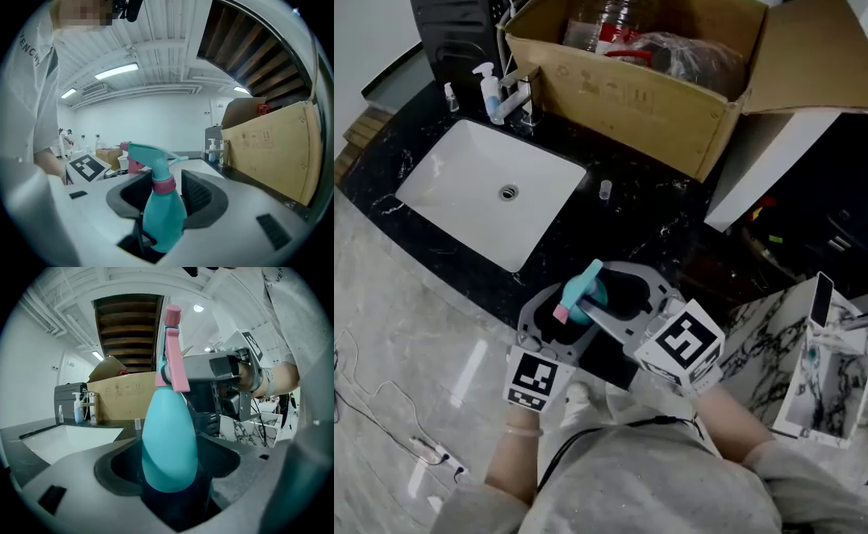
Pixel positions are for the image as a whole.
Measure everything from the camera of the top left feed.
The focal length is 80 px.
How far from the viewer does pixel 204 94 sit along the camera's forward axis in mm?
2491

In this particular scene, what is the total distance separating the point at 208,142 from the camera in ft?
3.786

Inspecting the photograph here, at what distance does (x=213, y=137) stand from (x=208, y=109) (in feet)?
6.215

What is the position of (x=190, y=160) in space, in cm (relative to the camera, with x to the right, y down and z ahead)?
(20.2, 24.2, 63.6)

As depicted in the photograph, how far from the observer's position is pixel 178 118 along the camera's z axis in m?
2.515

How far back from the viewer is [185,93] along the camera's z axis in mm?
2505

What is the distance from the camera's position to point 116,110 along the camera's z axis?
262.1cm

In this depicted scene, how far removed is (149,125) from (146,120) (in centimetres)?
20.0

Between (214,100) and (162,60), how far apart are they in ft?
6.902

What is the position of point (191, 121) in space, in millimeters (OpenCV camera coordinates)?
(824, -355, 2492)

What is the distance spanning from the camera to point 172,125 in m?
2.517

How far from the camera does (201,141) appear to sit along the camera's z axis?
2.451 m

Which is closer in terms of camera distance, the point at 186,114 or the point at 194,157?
the point at 194,157

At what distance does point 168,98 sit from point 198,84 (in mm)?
1068

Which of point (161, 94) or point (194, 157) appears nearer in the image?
point (194, 157)

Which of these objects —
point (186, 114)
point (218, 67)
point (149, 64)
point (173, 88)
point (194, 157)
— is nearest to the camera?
point (194, 157)

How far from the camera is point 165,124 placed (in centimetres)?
252.6

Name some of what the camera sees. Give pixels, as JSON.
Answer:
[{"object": "pink collar", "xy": [165, 184]}]
